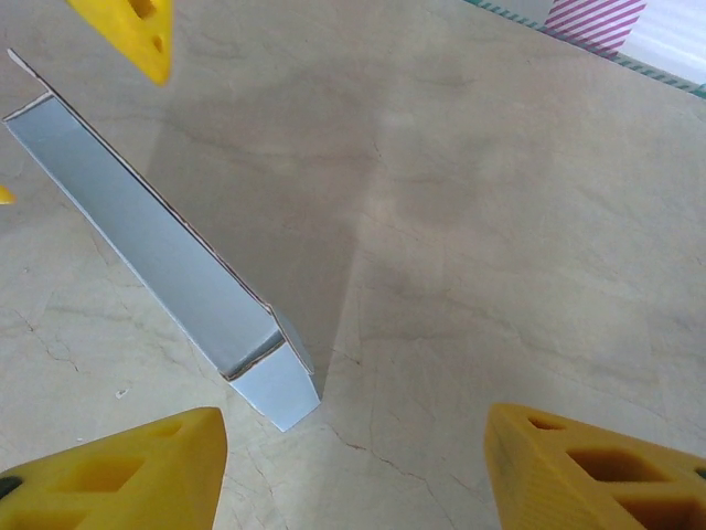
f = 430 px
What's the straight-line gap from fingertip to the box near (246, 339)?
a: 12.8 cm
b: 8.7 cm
b
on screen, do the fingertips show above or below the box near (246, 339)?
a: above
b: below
b
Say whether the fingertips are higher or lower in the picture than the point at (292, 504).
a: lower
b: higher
b
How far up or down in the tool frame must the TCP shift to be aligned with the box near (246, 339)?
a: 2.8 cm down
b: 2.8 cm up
a
